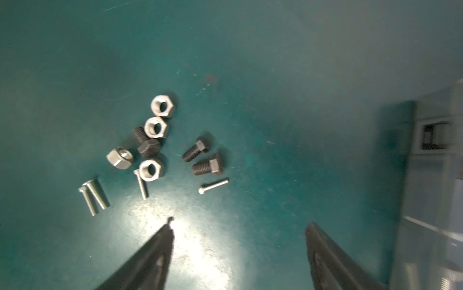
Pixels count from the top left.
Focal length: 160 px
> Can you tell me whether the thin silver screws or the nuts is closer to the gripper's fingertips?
thin silver screws
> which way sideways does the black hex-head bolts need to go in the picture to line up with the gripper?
right
